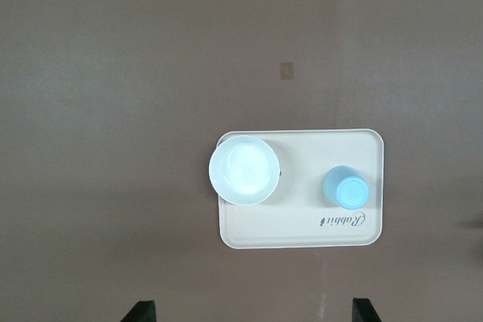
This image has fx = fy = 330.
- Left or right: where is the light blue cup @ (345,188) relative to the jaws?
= right
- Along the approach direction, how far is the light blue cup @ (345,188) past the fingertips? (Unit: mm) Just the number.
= 376
